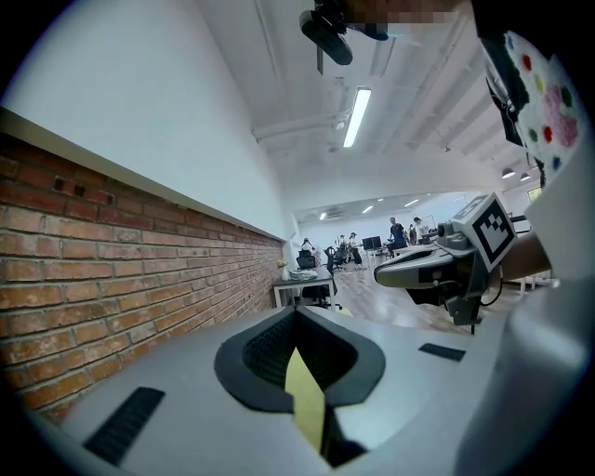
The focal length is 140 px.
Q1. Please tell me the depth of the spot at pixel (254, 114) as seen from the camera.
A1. Its depth is about 1595 mm.

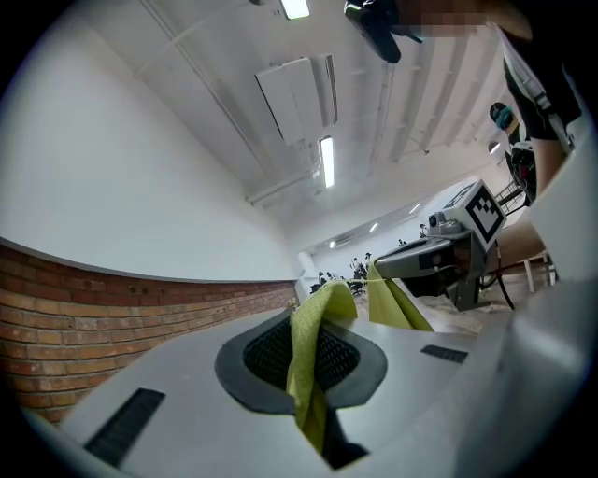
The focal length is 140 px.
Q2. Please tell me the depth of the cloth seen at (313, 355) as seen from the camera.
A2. Its depth is about 80 mm.

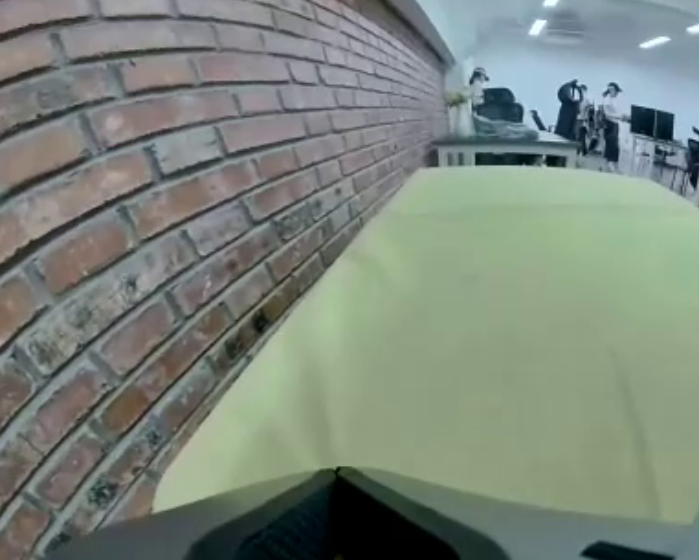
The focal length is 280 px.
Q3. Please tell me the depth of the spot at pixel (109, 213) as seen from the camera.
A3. Its depth is about 252 mm.

